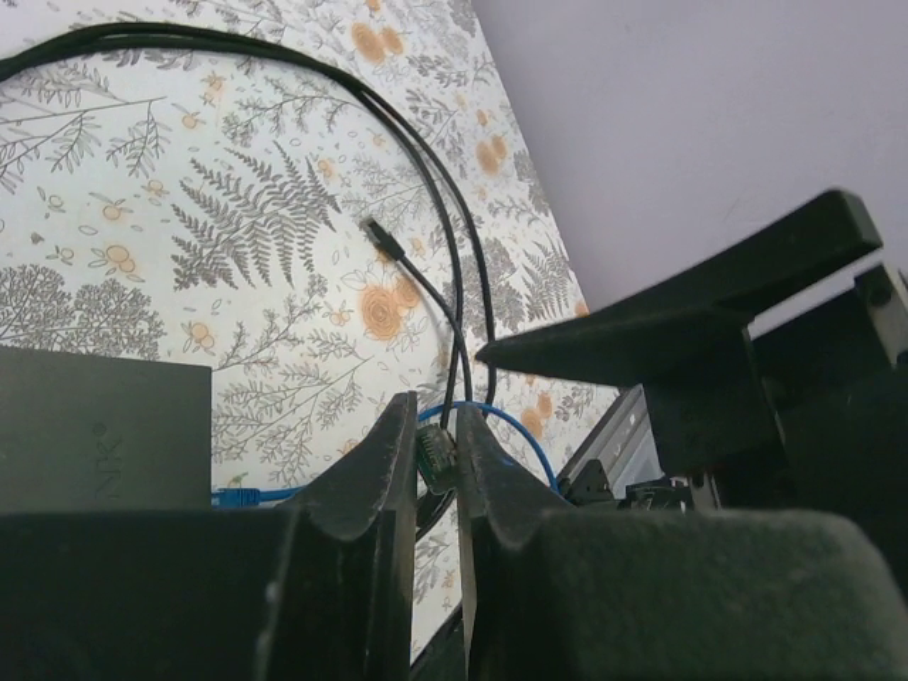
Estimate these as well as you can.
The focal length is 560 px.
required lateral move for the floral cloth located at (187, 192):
left
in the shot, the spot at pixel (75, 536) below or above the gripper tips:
below
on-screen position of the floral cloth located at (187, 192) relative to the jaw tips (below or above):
above
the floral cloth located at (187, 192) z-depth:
34.3 centimeters
